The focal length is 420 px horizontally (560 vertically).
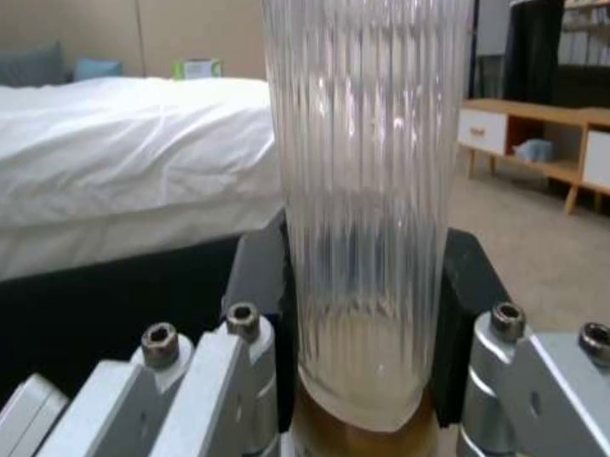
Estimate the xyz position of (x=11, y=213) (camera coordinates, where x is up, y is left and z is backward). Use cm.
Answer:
(2.1, 55.4, -79.1)

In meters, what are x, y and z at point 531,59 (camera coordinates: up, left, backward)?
(0.869, -1.551, -2.797)

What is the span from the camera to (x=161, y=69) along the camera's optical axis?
3851 mm

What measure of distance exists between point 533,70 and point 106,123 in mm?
2819

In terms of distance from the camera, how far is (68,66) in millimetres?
3679

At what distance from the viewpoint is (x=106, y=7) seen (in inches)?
145.31

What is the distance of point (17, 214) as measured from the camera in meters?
0.80

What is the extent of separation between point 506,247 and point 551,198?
2.493 ft

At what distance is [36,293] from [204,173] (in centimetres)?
38.1

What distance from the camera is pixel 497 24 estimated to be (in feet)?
14.05

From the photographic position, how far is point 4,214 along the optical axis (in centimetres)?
78.7

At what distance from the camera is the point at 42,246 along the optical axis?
0.83 m

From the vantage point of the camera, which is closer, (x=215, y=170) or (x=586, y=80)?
(x=215, y=170)

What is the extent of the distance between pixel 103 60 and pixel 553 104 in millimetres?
3592

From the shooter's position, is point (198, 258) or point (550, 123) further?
point (550, 123)

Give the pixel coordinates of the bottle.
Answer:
[365,184]

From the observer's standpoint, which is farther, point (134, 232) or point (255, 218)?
point (255, 218)

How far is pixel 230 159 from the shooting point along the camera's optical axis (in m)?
0.93
